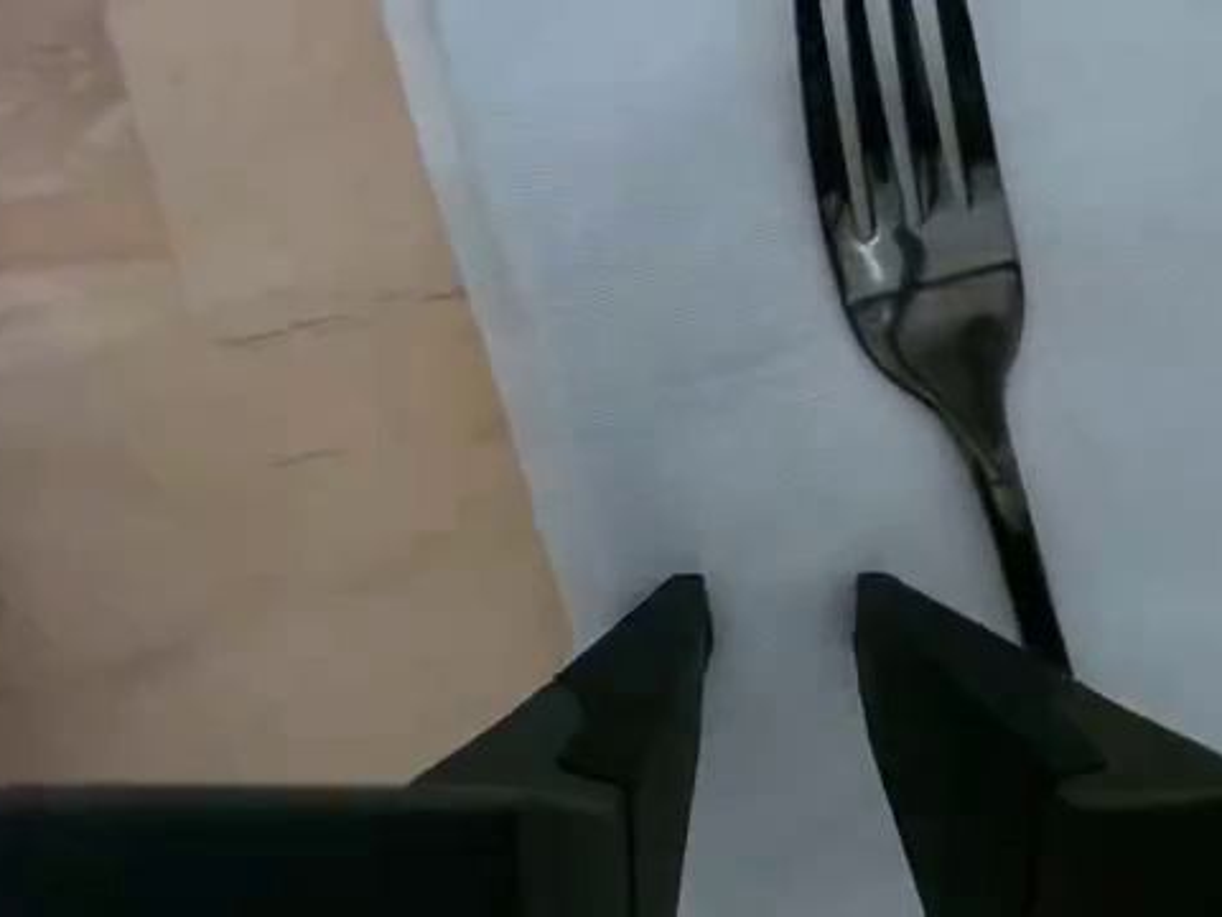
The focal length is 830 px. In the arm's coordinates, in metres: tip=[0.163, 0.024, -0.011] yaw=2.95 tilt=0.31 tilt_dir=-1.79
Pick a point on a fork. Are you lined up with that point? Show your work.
Fork: pixel (945, 304)
Where the gripper would land: (777, 612)
Error right in the image: about 0.022 m
Error up in the image: about 0.041 m
Image right, in the arm's axes = (cos(yaw), sin(yaw)) = (cos(2.95), sin(2.95)) = (-0.982, 0.190)
Image up, in the arm's axes = (-sin(yaw), cos(yaw)) = (-0.190, -0.982)
Move = error right * image right + error up * image up = 0.022 * (-0.982, 0.190) + 0.041 * (-0.190, -0.982) = (-0.029, -0.036) m
Target = tip + move = (0.163, 0.024) + (-0.029, -0.036) = (0.134, -0.012) m
Length of the move = sqrt((-0.029)^2 + (-0.036)^2) = 0.046 m
Lined up (within 0.02 m)? 0.046 >= 0.02, so no
